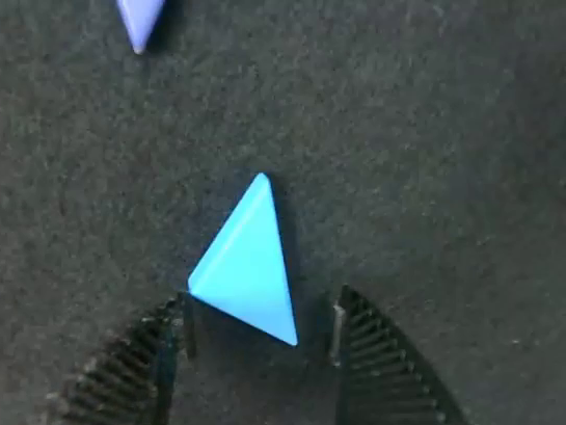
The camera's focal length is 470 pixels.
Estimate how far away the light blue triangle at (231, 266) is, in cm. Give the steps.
Real size ~ 2.5 cm
Edges: (190, 274), (282, 258)
Size in pixels = sqrt((282 - 190)**2 + (274 - 258)**2) = 93 px
Depth = focal length * real size / size in pixels = 470 * 2.5 / 93 = 12.6 cm
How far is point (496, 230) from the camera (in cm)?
13.6
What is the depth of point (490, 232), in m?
0.136
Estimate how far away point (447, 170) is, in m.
0.128
